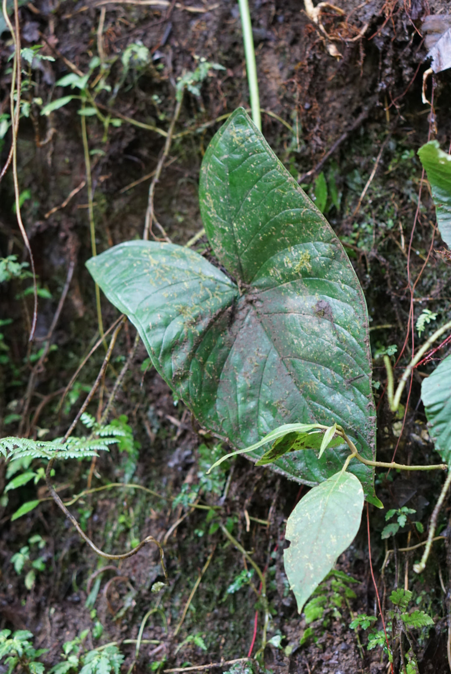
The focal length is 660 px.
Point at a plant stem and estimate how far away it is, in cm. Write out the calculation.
Position in the image: (90, 214)
Endpoints: (82, 102), (105, 345)
Apparent span = √((105 - 82)² + (345 - 102)²) = 244 px
Real span ≈ 19.8 cm
Depth = focal length × real span / apparent span = 660 × 19.8 / 244 = 53.6 cm
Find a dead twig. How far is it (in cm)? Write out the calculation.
Position in the image: (46, 349)
Endpoints: (19, 434), (74, 253)
Apparent span = √((74 - 19)² + (434 - 253)²) = 189 px
Real span ≈ 15.7 cm
Depth = focal length × real span / apparent span = 660 × 15.7 / 189 = 54.8 cm
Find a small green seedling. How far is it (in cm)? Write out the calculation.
Position in the image: (28, 563)
Endpoints: (25, 586), (35, 534)
Apparent span = √((35 - 25)² + (586 - 534)²) = 53 px
Real span ≈ 4.1 cm
Depth = focal length × real span / apparent span = 660 × 4.1 / 53 = 51.1 cm
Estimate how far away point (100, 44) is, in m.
0.528
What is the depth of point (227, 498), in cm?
44.1
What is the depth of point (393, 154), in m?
0.441
